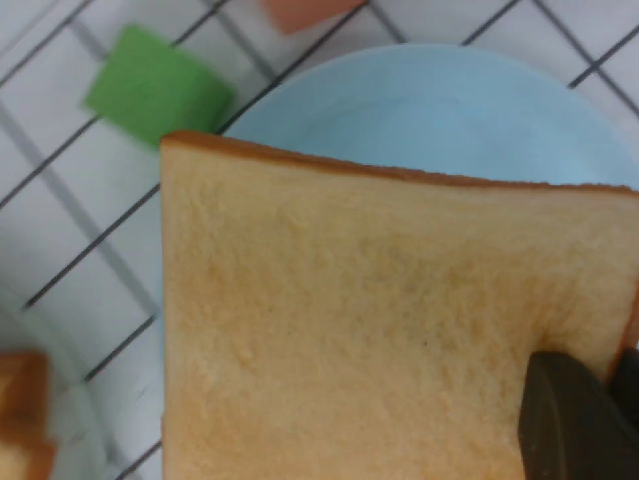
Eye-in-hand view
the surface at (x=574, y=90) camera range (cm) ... 23.7
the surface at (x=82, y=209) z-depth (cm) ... 25.7
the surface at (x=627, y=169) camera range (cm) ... 21.8
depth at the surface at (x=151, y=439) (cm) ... 24.6
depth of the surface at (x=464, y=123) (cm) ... 22.7
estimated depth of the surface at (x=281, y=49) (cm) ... 25.0
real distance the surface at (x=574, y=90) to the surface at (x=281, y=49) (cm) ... 11.9
